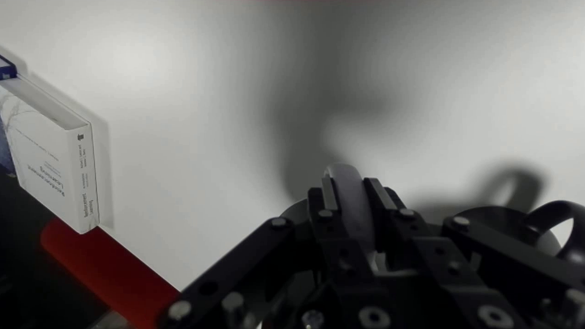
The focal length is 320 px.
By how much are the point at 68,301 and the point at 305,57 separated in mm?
4020

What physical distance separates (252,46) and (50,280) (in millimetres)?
4039

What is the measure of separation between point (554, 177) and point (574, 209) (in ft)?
0.16

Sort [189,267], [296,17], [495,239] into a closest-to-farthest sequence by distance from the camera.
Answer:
[495,239], [296,17], [189,267]

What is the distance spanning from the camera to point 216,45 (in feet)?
1.04

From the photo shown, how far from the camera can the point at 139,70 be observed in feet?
1.26

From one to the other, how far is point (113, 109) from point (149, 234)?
22.0cm

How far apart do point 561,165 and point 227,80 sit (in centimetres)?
29.2

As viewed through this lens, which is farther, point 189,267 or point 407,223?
point 189,267

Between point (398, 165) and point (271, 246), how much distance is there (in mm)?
201

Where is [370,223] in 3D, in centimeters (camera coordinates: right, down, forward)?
(3.7, 2.8, 14.8)

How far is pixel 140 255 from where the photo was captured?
1.930ft

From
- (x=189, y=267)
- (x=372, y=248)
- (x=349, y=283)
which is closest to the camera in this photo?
(x=349, y=283)

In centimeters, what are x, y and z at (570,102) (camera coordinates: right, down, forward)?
(18.1, -4.1, 20.8)

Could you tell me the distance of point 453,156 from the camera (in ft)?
0.84

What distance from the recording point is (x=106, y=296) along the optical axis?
0.70 metres

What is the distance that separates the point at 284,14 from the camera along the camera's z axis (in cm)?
27.2

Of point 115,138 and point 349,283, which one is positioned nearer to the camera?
point 349,283

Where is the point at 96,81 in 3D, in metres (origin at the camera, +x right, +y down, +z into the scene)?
(-0.272, -0.115, 0.434)

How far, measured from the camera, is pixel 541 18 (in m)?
0.20

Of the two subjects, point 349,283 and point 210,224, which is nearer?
point 349,283

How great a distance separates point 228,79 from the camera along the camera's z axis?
0.33 m

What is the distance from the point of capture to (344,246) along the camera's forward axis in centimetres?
9.8
